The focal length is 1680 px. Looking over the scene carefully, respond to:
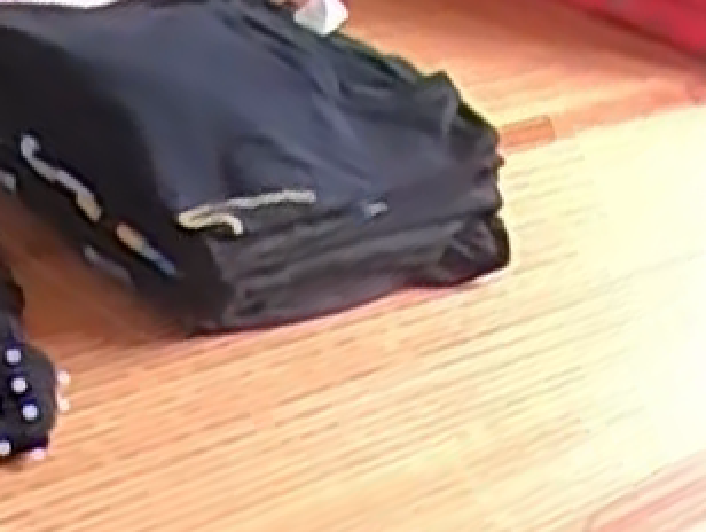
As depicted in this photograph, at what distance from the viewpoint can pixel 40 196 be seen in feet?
3.61

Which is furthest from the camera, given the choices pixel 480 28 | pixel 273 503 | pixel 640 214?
pixel 480 28

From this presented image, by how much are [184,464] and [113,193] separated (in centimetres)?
21.5

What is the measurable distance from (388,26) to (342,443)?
0.72 m

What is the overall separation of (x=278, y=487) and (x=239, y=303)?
154 mm

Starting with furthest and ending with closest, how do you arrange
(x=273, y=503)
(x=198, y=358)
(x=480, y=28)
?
(x=480, y=28)
(x=198, y=358)
(x=273, y=503)

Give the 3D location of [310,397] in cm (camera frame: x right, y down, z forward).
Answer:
(-2.5, 7.5, 96.8)

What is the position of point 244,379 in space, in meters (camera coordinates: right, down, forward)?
(-0.063, 0.065, 0.967)

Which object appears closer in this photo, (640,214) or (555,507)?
(555,507)

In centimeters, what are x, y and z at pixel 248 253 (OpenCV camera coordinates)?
(-6.1, -0.7, 98.8)

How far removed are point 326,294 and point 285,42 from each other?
20.3cm

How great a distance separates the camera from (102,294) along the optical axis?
1.01 meters

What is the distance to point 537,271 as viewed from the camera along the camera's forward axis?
1147 millimetres

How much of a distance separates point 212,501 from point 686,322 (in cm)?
42.6

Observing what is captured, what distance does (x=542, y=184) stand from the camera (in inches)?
50.74

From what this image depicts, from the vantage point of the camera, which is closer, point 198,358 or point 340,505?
point 340,505

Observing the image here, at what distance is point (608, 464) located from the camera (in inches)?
37.53

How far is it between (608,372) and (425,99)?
0.707ft

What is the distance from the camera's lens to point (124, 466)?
34.12 inches

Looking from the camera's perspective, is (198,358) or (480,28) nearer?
(198,358)

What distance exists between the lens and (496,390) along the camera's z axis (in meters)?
1.02

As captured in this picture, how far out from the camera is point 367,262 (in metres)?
1.06

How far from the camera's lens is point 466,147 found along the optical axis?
1115 mm
